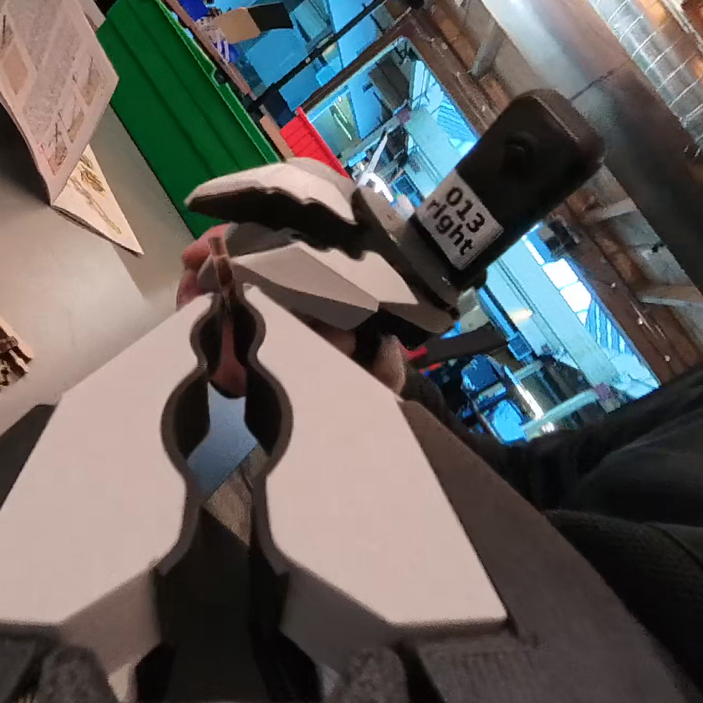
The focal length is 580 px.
- the spot at pixel <238, 592> depth from viewpoint: 26 centimetres.
- the spot at pixel <493, 464> depth from viewpoint: 42 centimetres.
- the spot at pixel <168, 279> depth from viewpoint: 42 centimetres.
- the spot at pixel <375, 609> depth from viewpoint: 7 centimetres.
